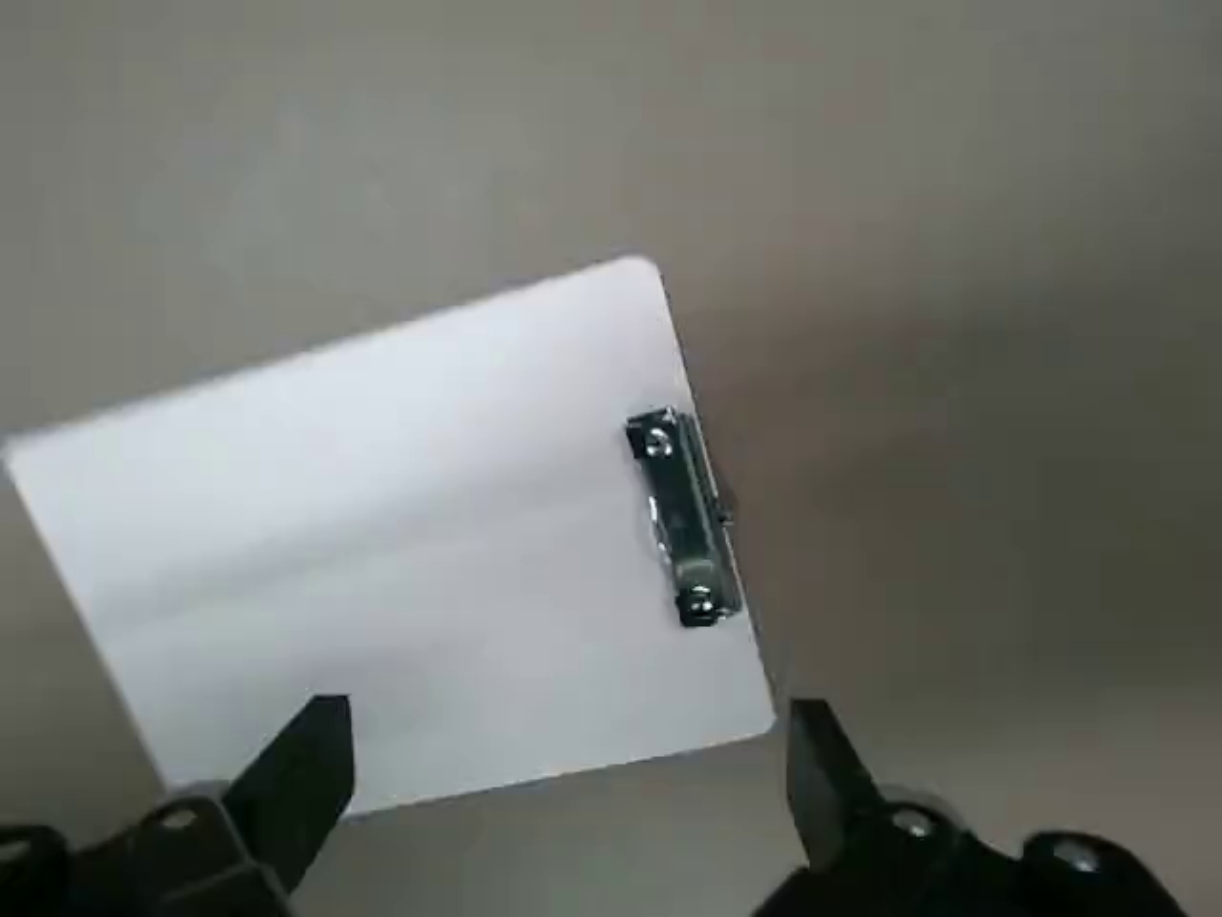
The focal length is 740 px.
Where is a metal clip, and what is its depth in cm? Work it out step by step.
Pixel: (682, 516)
Opposite edges: (659, 410), (719, 621)
Size in the image = sqrt((719 - 659)^2 + (621 - 410)^2) = 219 px
True size ≈ 9.6 cm
Depth = focal length * true size / size in the image = 740 * 9.6 / 219 = 32.4 cm
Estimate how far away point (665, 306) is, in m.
0.296
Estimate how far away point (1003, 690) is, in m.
0.331
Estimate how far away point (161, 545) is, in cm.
33.7
